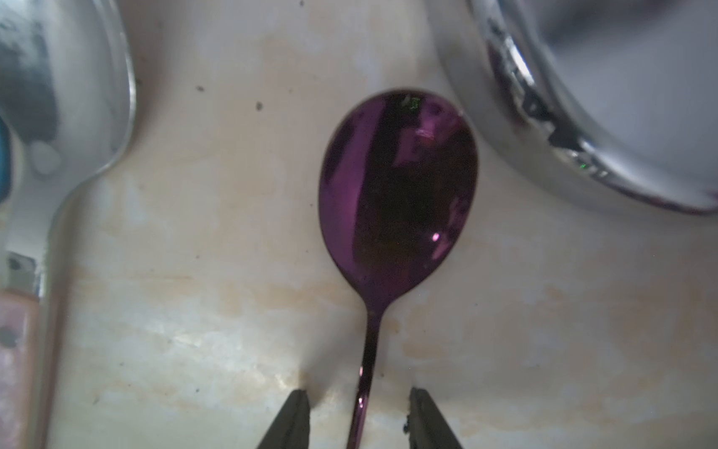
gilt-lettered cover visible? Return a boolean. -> false
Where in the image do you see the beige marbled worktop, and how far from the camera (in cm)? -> (x=226, y=315), 9.0cm
